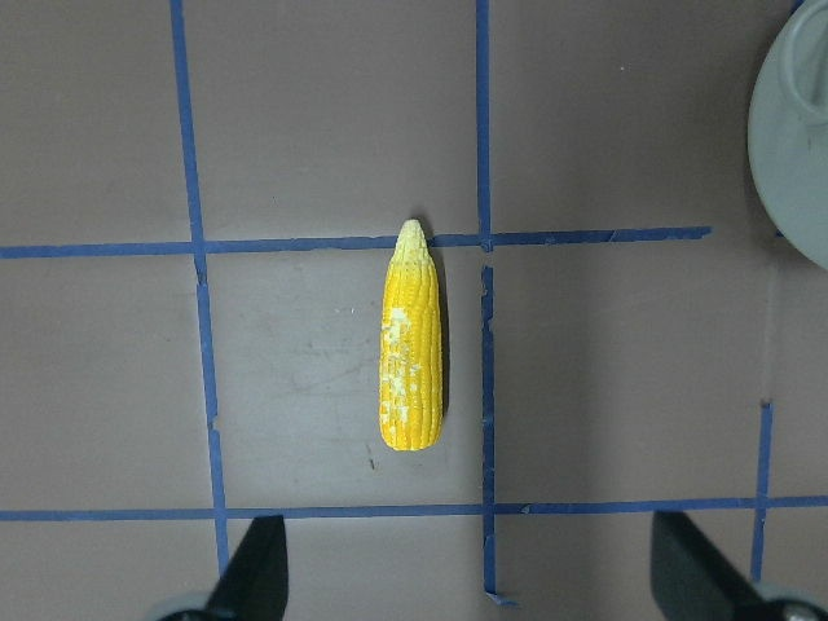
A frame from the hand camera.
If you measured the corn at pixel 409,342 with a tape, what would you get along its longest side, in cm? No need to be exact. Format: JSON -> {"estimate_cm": 18}
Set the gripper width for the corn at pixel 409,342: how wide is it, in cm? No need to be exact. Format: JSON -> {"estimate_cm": 5}
